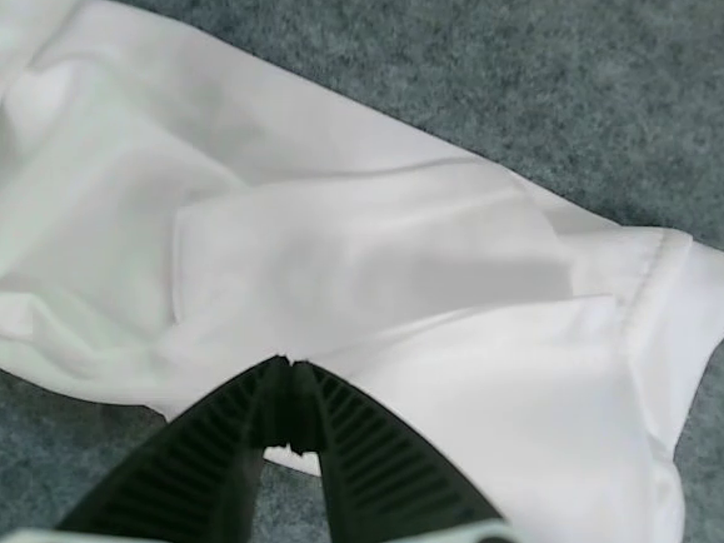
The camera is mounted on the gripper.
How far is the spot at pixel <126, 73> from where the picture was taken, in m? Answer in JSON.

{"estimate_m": 0.181}

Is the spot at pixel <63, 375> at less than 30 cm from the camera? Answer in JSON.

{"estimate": true}

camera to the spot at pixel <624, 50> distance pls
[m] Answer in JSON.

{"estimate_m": 0.211}

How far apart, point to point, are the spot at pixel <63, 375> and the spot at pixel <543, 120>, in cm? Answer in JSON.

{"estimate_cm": 17.1}

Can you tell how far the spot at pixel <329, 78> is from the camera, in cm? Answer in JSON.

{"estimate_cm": 19.7}

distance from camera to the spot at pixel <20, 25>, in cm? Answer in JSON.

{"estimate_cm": 17.2}

